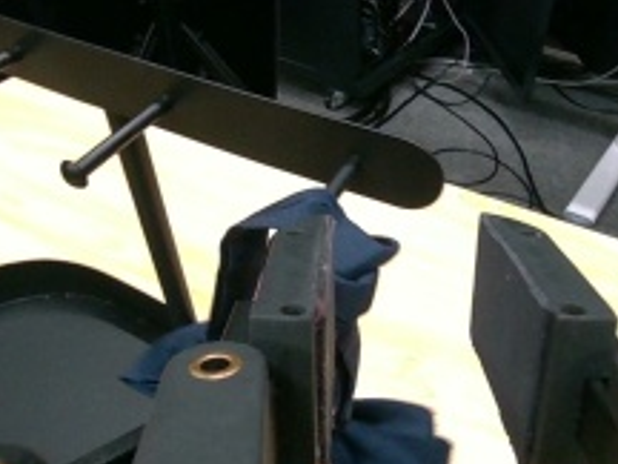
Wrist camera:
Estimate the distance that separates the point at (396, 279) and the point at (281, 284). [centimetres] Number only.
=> 30.8
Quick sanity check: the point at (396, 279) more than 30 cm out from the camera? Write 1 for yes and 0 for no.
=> 1
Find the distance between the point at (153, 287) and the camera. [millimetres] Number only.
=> 399
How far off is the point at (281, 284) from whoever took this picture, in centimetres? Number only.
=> 8.3
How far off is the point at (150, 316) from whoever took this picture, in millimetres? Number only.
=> 356
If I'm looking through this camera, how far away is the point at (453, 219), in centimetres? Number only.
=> 42.5
